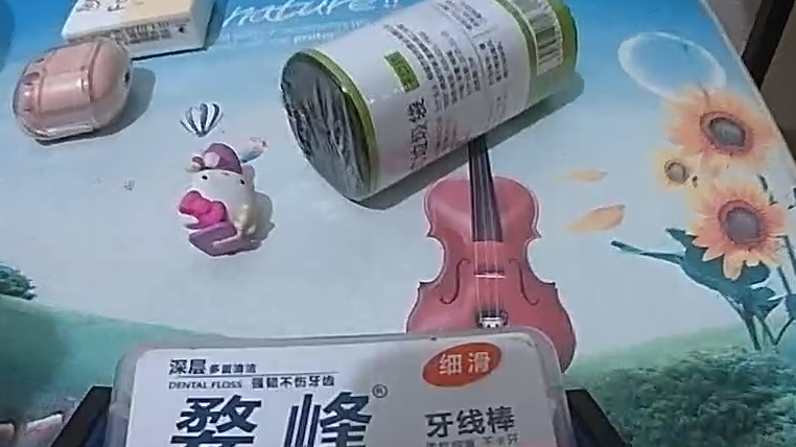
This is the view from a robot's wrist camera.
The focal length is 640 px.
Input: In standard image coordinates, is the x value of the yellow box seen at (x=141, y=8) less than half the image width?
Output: Yes.
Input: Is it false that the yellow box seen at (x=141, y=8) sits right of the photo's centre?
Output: Yes.
